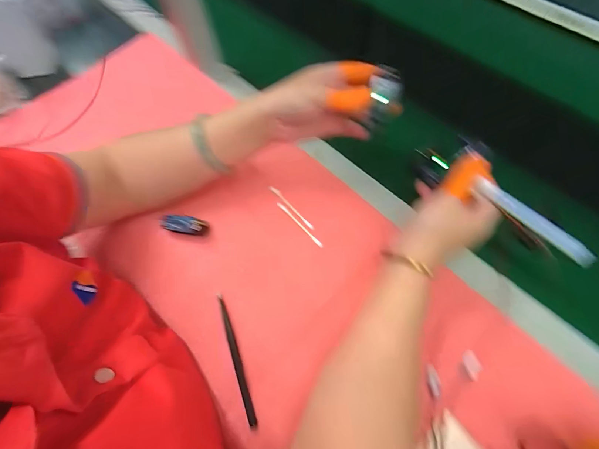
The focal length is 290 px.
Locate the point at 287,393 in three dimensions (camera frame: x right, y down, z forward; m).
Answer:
(-0.012, 0.165, 0.285)

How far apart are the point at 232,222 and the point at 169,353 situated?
6.11 inches

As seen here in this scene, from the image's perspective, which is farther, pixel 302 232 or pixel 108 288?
pixel 302 232

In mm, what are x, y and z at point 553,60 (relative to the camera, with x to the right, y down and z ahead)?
(416, -270, 478)

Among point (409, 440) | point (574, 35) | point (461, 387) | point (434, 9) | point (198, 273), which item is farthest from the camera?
point (434, 9)

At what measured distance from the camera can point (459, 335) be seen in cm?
28.4

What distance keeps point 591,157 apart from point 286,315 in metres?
0.432

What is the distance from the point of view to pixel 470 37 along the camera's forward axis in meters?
0.530

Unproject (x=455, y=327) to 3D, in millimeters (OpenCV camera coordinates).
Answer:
(153, 101, 287)

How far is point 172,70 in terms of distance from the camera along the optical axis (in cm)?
49.5

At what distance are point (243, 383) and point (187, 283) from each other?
12.4 cm

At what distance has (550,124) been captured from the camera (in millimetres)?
377

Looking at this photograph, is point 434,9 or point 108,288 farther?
point 434,9

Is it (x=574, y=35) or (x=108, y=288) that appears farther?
(x=574, y=35)

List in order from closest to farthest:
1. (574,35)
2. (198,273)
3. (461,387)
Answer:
(461,387) < (198,273) < (574,35)

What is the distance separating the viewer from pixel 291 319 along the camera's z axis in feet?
1.024

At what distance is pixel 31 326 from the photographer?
17.1cm

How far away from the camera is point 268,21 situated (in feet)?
1.914

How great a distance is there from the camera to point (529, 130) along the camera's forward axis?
1.267 feet

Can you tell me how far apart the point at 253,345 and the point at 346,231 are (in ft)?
0.525

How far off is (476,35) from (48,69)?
743mm

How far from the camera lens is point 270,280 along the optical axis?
0.332 meters
